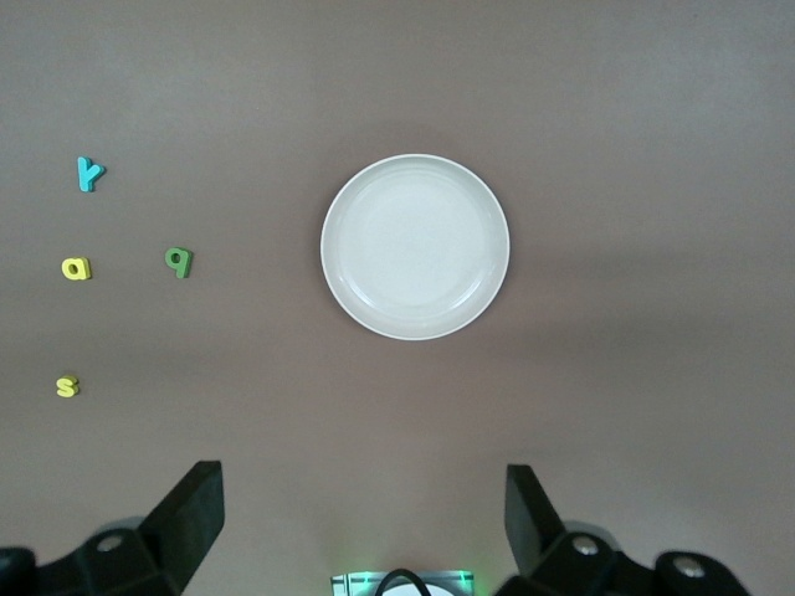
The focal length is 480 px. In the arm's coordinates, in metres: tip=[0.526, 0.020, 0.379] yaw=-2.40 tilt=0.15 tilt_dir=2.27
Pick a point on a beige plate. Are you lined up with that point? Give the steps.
Beige plate: pixel (415, 246)
Spot straight below the gripper: (388, 264)
Gap right in the image ≈ 0.030 m
Gap up in the image ≈ 0.019 m
Image right, in the arm's axes = (cos(yaw), sin(yaw)) = (cos(-2.40), sin(-2.40)) = (-0.737, -0.675)
Image up, in the arm's axes = (-sin(yaw), cos(yaw)) = (0.675, -0.737)
Move = gap right × image right + gap up × image up = 0.030 × (-0.737, -0.675) + 0.019 × (0.675, -0.737) = (-0.009, -0.034) m
Goal = tip + move = (0.526, 0.020) + (-0.009, -0.034) = (0.517, -0.014) m
Length of the move = √((-0.009)² + (-0.034)²) = 0.035 m
Lined up (within 0.02 m)? 0.035 ≥ 0.02, so no
